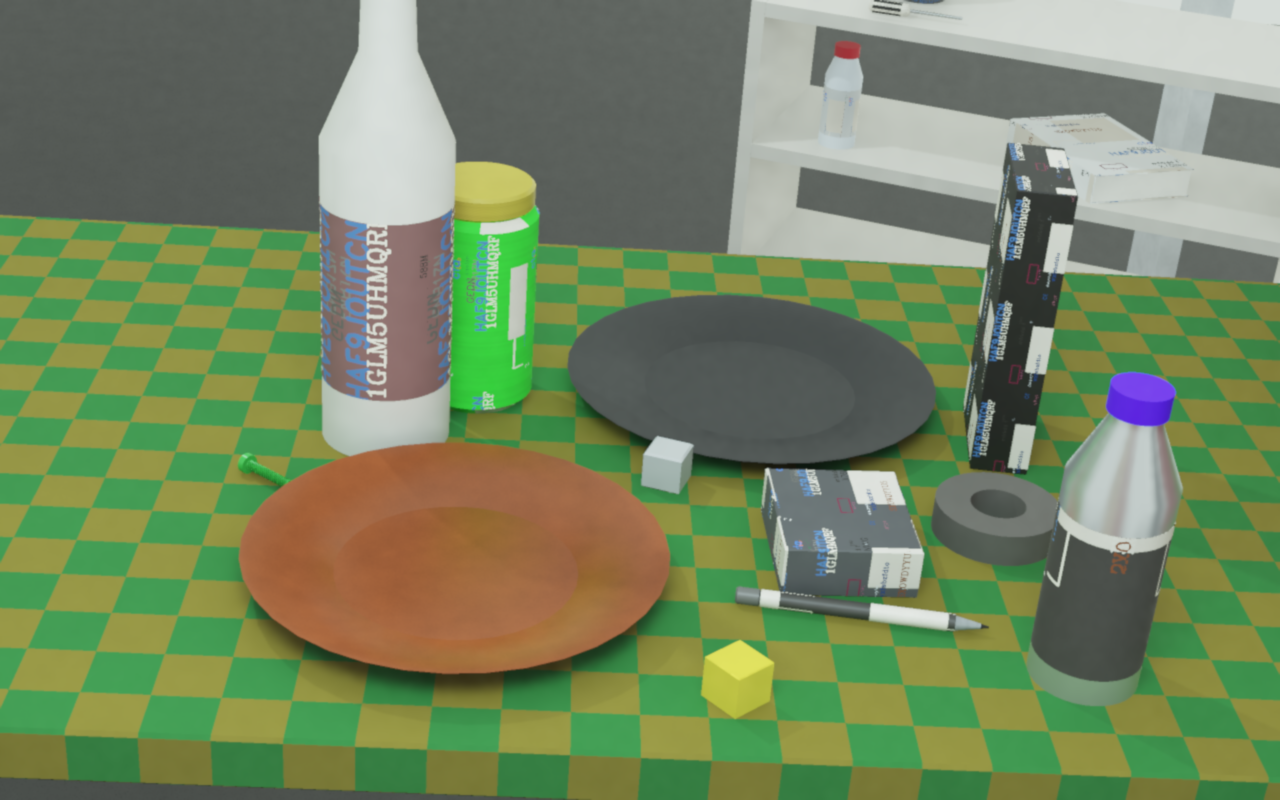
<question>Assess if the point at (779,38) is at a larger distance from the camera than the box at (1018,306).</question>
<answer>yep</answer>
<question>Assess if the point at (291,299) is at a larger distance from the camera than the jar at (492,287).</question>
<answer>yep</answer>
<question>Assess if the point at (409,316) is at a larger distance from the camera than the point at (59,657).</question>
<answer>yep</answer>
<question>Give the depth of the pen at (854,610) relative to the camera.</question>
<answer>Seen from the camera, the pen at (854,610) lies at a depth of 993 millimeters.</answer>
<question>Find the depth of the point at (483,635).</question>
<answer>From the lens, the point at (483,635) is about 956 millimeters away.</answer>
